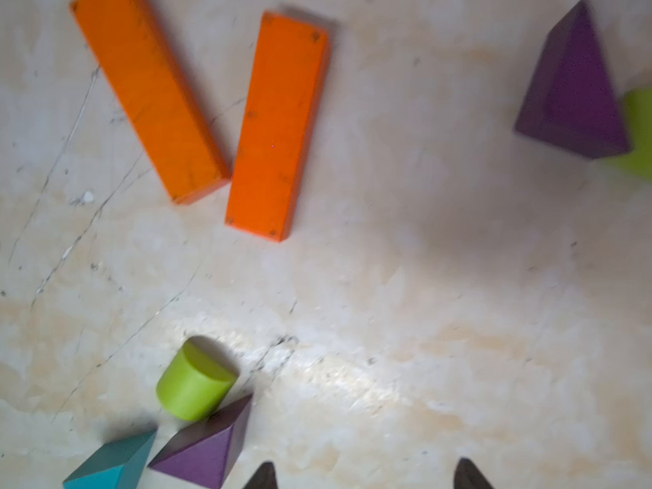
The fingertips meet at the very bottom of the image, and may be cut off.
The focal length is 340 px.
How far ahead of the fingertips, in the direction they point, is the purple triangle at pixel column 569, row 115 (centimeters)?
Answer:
9.5 cm
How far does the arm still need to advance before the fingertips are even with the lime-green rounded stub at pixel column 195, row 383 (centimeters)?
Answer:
8.2 cm
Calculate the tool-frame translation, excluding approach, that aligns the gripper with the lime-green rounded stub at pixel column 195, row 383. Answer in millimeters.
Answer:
left 90 mm, then down 34 mm
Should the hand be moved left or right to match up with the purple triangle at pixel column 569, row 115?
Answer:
right
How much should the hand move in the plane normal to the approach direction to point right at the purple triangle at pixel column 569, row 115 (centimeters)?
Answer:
right 8.7 cm, then up 8.7 cm
